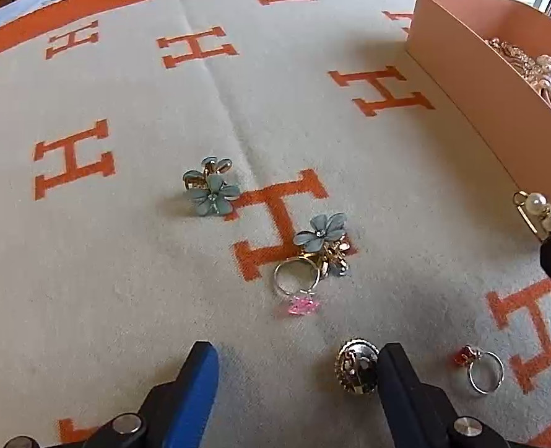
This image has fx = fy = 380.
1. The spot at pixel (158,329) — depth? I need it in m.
~0.129 m
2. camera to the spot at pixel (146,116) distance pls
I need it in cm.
~19.1 cm
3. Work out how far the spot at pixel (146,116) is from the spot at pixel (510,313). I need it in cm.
~19.9 cm
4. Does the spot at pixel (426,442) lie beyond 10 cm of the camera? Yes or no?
no
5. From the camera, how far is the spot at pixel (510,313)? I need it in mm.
~132 mm
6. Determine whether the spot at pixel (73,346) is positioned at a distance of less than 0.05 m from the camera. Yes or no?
no
